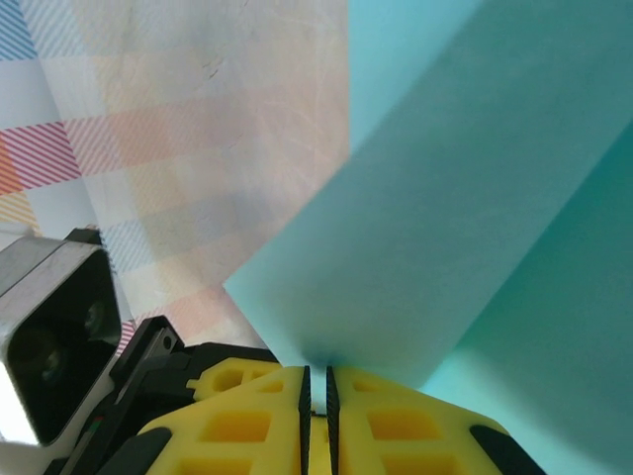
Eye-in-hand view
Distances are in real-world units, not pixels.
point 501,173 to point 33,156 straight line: 67.3 centimetres
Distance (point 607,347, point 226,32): 13.6 centimetres
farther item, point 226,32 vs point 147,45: point 147,45
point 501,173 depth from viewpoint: 7.0 centimetres
